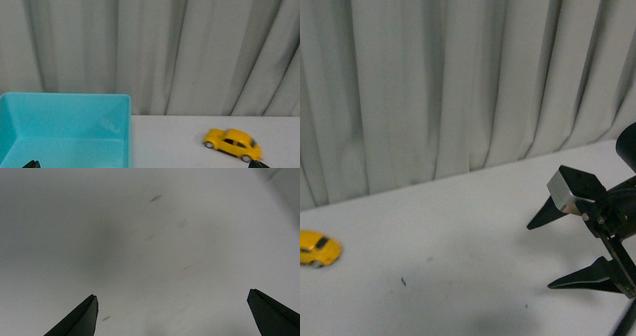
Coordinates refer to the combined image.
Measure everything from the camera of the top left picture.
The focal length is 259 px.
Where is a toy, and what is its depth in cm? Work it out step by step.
Pixel: (232, 144)
Edges: (230, 154), (239, 130)
Apparent size = sqrt((239 - 230)^2 + (154 - 130)^2) = 26 px
True size ≈ 4.9 cm
Distance = focal length * true size / apparent size = 259 * 4.9 / 26 = 48.8 cm
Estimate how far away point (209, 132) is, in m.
0.521
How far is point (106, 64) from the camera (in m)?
0.542
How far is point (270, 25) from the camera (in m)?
0.496
